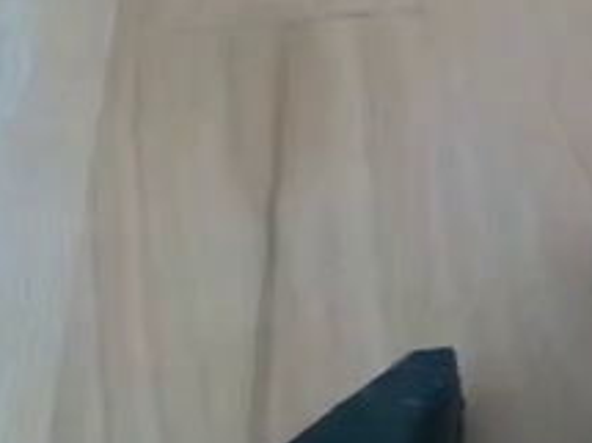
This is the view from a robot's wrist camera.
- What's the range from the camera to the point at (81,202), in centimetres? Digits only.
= 13.2
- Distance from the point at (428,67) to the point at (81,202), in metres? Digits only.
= 0.051
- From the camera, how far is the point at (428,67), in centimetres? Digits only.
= 12.9
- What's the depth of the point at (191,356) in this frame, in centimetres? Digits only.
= 11.8
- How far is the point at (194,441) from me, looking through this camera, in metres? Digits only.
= 0.114
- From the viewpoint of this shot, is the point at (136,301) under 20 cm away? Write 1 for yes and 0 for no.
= 1
